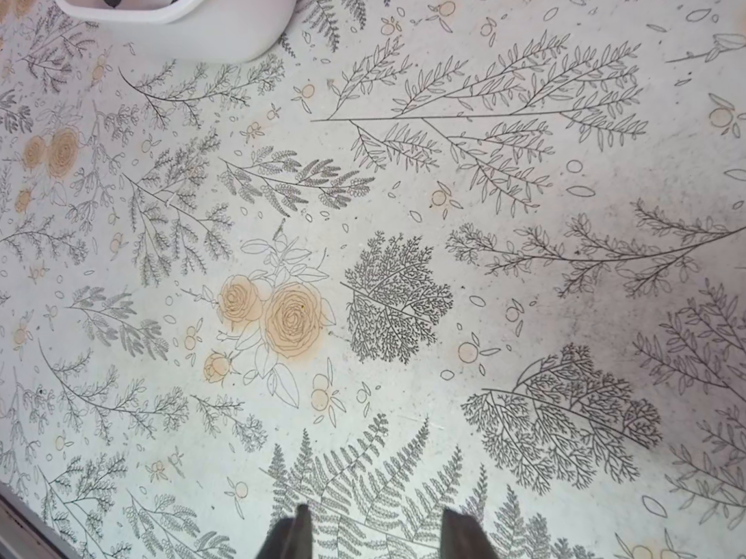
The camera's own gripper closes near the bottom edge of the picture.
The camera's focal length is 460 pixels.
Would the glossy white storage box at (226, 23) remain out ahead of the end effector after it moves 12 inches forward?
no

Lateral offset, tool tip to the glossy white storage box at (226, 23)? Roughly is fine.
8 centimeters to the left

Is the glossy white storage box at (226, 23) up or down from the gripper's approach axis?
up

